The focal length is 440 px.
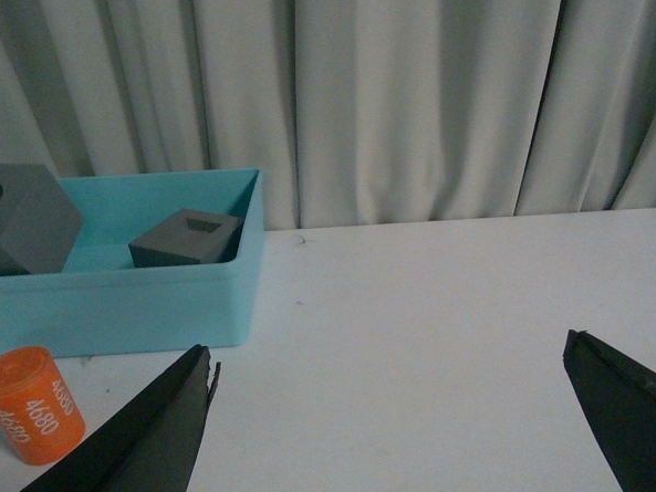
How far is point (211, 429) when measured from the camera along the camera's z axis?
361mm

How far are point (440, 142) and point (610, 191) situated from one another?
0.281 metres

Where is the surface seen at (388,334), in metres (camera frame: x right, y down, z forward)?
(0.062, 0.091, 0.450)

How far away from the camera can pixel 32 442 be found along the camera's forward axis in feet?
1.068

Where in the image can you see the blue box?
(125, 301)

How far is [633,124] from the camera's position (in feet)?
1.954

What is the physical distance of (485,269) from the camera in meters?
0.544

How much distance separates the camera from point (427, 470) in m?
0.321

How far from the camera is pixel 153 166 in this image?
588mm

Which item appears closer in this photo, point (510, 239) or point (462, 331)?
point (462, 331)

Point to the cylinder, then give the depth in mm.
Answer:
[30,405], 310 mm

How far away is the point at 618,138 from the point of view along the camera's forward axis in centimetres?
60.4

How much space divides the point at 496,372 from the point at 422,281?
154 millimetres

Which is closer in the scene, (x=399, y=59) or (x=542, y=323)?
(x=542, y=323)

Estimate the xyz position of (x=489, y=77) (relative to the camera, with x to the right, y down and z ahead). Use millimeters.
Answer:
(198, -206, 535)

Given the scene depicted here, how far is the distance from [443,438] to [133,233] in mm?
487

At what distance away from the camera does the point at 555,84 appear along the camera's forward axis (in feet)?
1.777

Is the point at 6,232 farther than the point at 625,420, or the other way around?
the point at 6,232

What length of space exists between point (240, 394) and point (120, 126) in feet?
1.246
